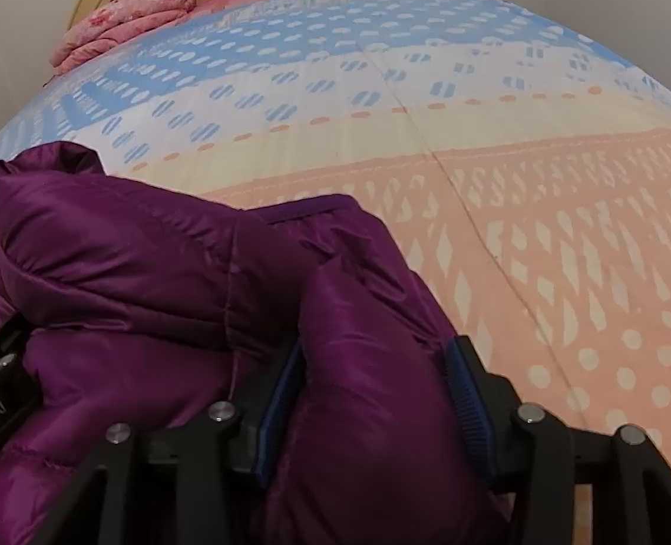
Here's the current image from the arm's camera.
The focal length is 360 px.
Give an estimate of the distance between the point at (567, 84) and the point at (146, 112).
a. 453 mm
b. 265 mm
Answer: a
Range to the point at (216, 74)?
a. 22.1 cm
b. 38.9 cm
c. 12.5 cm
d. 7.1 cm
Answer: b
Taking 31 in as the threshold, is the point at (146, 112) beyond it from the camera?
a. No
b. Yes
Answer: a
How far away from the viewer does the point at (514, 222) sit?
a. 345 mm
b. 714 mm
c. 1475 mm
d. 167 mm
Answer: d
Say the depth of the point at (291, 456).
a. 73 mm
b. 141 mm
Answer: a
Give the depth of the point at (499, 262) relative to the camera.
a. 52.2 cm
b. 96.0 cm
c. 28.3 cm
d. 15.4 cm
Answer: d
